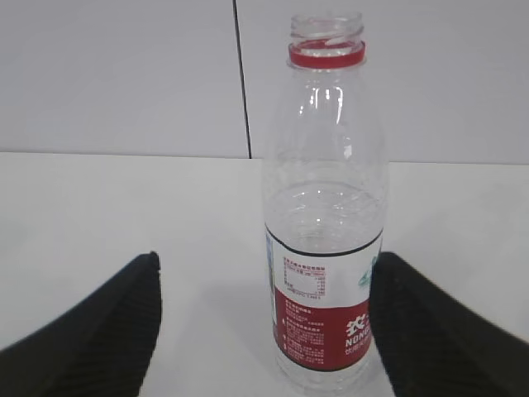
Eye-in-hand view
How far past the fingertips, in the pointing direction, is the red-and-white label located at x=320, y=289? Around 0.062 meters
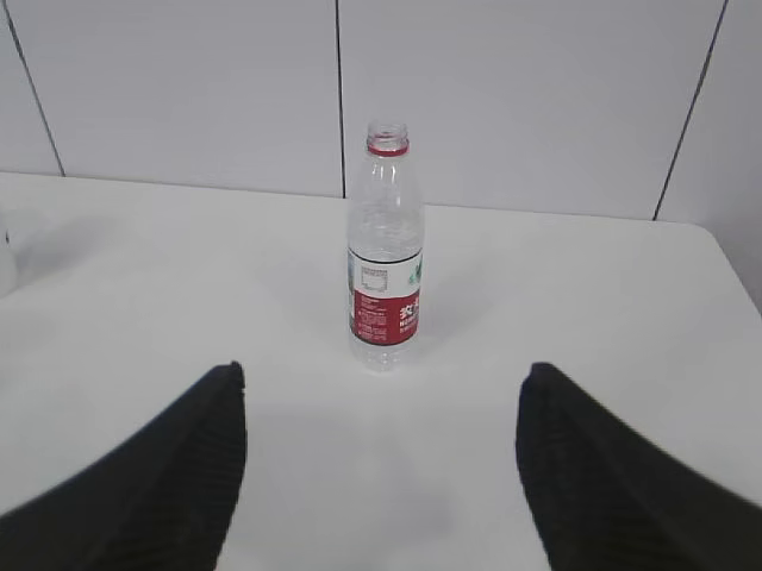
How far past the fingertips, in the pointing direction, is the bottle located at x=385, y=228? Around 0.317 meters
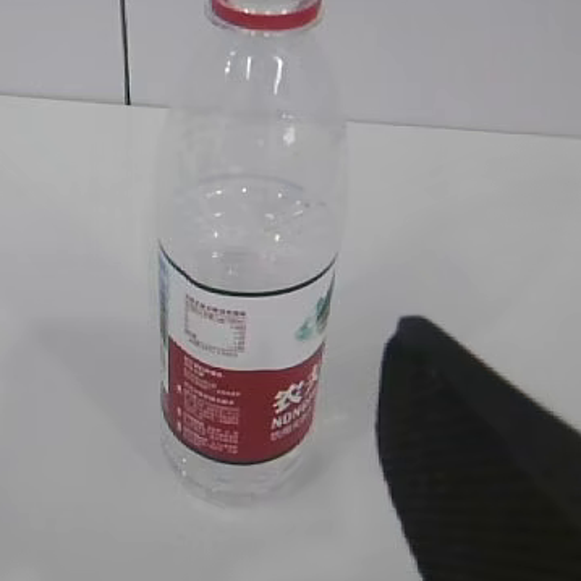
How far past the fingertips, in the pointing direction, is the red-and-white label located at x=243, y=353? Around 0.117 meters
